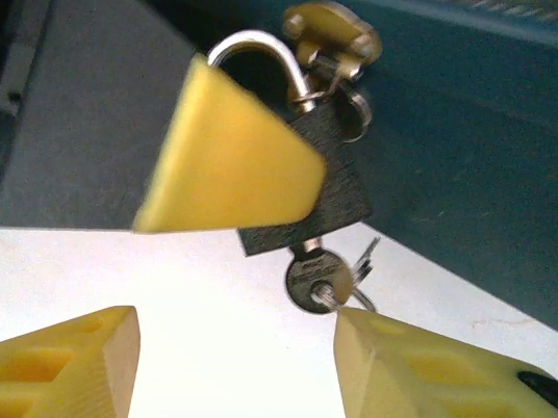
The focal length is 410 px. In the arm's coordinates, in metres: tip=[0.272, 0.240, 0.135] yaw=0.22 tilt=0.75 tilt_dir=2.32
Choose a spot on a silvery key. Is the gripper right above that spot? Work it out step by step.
Silvery key: at (315, 282)
Spot straight below the gripper: (339, 285)
Error right in the picture ≈ 0.014 m (measured in the arm's xy plane; from this camera angle, the point appears left of the landing spot)
Error up in the picture ≈ 0.009 m
Picture right, in the arm's axes = (cos(yaw), sin(yaw)) = (cos(0.22), sin(0.22)) = (0.976, 0.218)
Picture up, in the arm's axes = (-sin(yaw), cos(yaw)) = (-0.218, 0.976)
Move = error right * picture right + error up * picture up = 0.014 * (0.976, 0.218) + 0.009 * (-0.218, 0.976) = (0.012, 0.012) m
Target = tip + move = (0.272, 0.240) + (0.012, 0.012) = (0.284, 0.252) m
Distance to move = sqrt(0.012^2 + 0.012^2) = 0.017 m
Lined up (within 0.02 m)? 0.017 < 0.02, so yes
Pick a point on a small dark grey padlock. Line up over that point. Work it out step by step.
Small dark grey padlock: at (332, 186)
Spot straight below the gripper: (339, 285)
Error right in the picture ≈ 0.022 m
Error up in the picture ≈ 0.032 m
Picture right, in the arm's axes = (cos(yaw), sin(yaw)) = (cos(0.22), sin(0.22)) = (0.976, 0.218)
Picture up, in the arm's axes = (-sin(yaw), cos(yaw)) = (-0.218, 0.976)
Move = error right * picture right + error up * picture up = 0.022 * (0.976, 0.218) + 0.032 * (-0.218, 0.976) = (0.014, 0.036) m
Target = tip + move = (0.272, 0.240) + (0.014, 0.036) = (0.286, 0.276) m
Distance to move = sqrt(0.014^2 + 0.036^2) = 0.039 m
Lined up before the move (within 0.02 m)? 0.039 >= 0.02, so no
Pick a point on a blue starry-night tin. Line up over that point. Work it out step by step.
Blue starry-night tin: at (462, 87)
Spot straight below the gripper: (339, 285)
Error right in the picture ≈ 0.049 m
Error up in the picture ≈ 0.049 m
Picture right, in the arm's axes = (cos(yaw), sin(yaw)) = (cos(0.22), sin(0.22)) = (0.976, 0.218)
Picture up, in the arm's axes = (-sin(yaw), cos(yaw)) = (-0.218, 0.976)
Move = error right * picture right + error up * picture up = 0.049 * (0.976, 0.218) + 0.049 * (-0.218, 0.976) = (0.037, 0.059) m
Target = tip + move = (0.272, 0.240) + (0.037, 0.059) = (0.309, 0.299) m
Distance to move = sqrt(0.037^2 + 0.059^2) = 0.070 m
Lined up before the move (within 0.02 m)? 0.070 >= 0.02, so no
